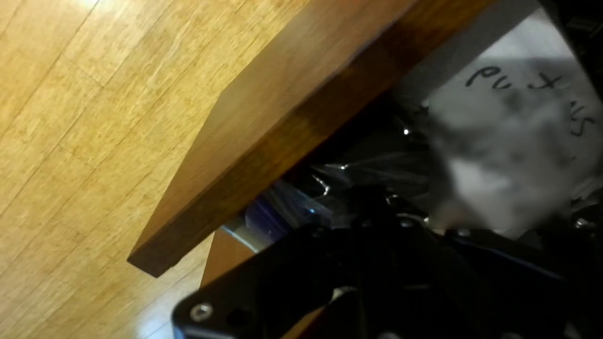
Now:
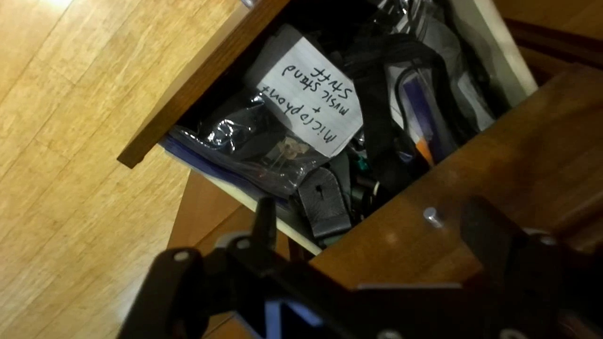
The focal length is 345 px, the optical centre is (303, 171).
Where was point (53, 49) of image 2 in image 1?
[81, 47]
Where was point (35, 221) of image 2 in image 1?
[57, 232]
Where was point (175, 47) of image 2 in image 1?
[214, 47]
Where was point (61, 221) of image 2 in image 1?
[84, 233]
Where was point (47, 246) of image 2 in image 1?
[69, 259]
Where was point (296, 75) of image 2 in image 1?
[496, 87]
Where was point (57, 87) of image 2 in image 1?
[84, 89]
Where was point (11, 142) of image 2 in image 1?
[34, 147]
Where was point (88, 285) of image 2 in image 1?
[109, 301]
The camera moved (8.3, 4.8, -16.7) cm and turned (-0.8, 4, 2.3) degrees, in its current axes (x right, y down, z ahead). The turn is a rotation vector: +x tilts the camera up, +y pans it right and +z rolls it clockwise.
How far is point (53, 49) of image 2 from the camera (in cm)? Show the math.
Match in image 1: (81, 47)
Lens distortion: small
Without the rotation = (81, 47) rotated by (0.8, -4, -2.3) degrees = (39, 45)
Disparity in x = 39 - 53 = -14 px
Pixels from centre = 39 - 303 = -264 px
Depth = (focal length · move right - pixels from centre · move ahead) / disparity = (345 · 8.3 - (-264) · (-16.7)) / (-14) = (2863.5 - 4408.8) / (-14) = -1545.3 / (-14) = 110.4 cm
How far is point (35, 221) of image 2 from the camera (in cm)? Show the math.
Match in image 1: (57, 232)
Lens distortion: small
Without the rotation = (57, 232) rotated by (0.8, -4, -2.3) degrees = (22, 241)
Disparity in y = 241 - 221 = 20 px
Pixels from centre = 241 - 171 = 70 px
Depth = (focal length · move down - pixels from centre · move ahead) / disparity = (345 · 4.8 - 70 · (-16.7)) / 20 = (1656 - (-1169)) / 20 = 2825 / 20 = 141.2 cm
